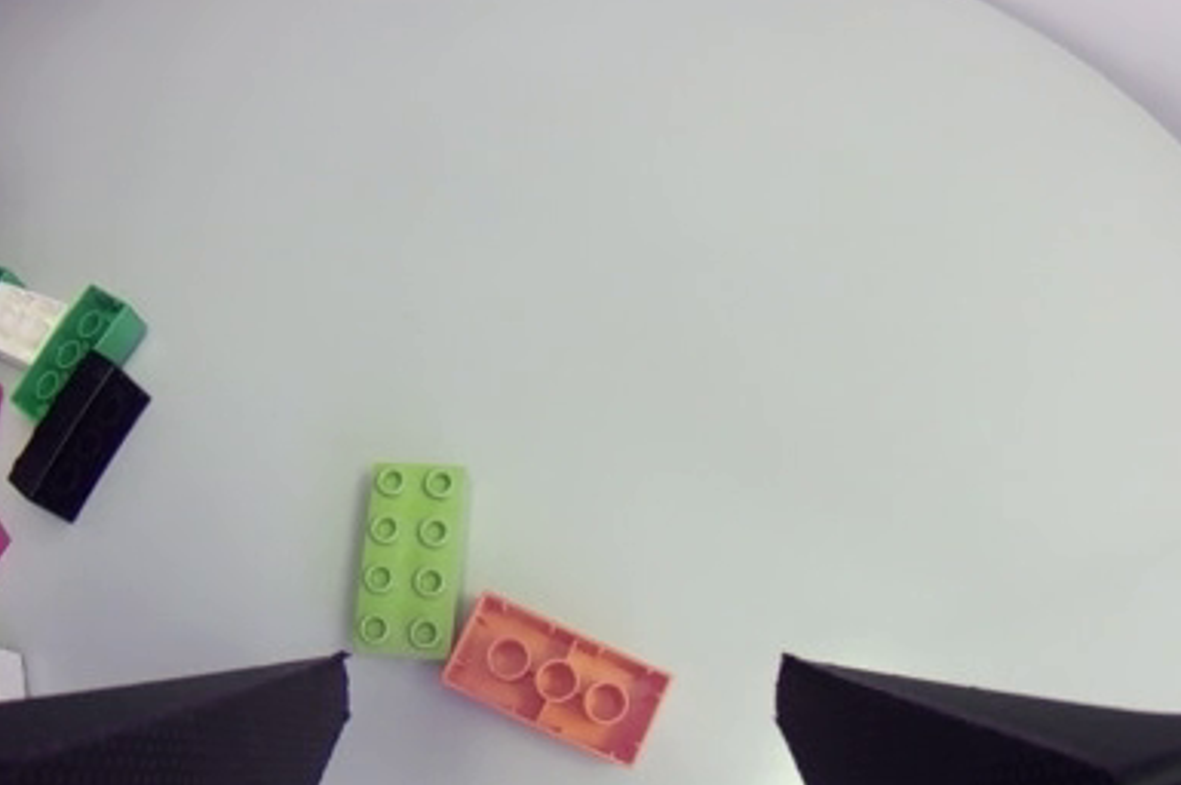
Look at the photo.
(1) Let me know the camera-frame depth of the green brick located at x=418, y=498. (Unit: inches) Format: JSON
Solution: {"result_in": 8.7}
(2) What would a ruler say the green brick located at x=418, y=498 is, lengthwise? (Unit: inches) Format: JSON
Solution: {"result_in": 2.4}
